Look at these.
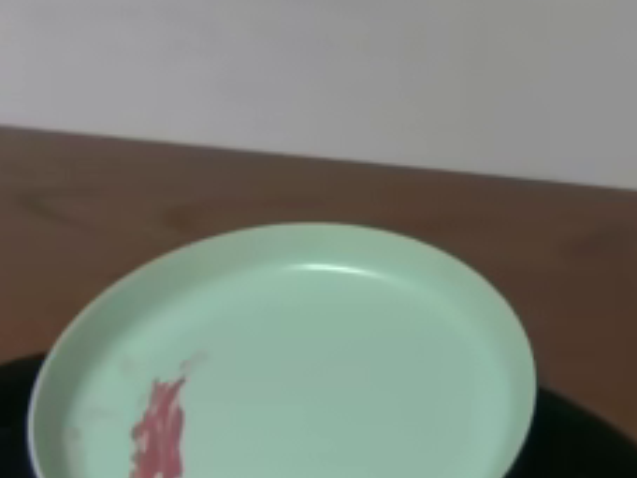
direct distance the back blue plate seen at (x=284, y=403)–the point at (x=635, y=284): 22 cm.
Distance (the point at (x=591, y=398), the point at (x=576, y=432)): 5 cm.
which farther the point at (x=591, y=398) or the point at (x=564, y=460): The point at (x=591, y=398).
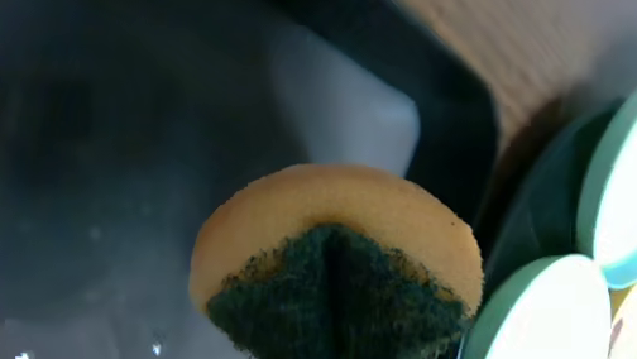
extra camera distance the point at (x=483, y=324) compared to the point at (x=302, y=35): 7 cm.
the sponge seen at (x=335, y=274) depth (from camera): 7 cm.
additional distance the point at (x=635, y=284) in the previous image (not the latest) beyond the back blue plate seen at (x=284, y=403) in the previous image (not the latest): 11 cm.
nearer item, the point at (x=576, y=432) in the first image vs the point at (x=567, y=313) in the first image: The point at (x=576, y=432) in the first image.
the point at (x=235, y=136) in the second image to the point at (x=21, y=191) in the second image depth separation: 3 cm.
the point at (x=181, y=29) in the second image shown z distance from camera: 14 cm.
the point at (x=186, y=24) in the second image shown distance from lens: 14 cm.
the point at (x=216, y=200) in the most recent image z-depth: 15 cm.
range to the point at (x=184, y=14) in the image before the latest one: 62 cm.
